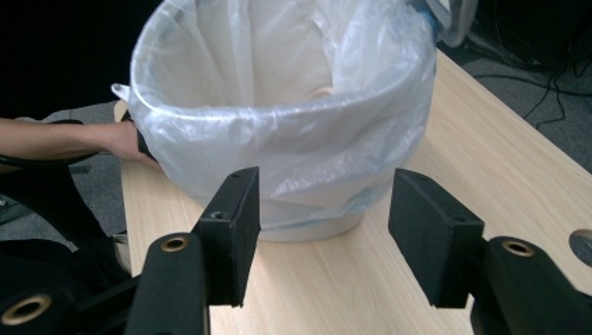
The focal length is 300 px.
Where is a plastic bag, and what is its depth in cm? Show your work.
Pixel: (279, 140)
Edge pixels: (134, 120), (426, 120)
Span in the image = 426 − 134 = 292 px
True span ≈ 20.0 cm
Distance = focal length × true span ÷ span in the image = 300 × 20.0 ÷ 292 = 20.5 cm
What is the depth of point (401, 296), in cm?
34.0
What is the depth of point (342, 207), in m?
0.264
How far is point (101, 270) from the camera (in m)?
0.446
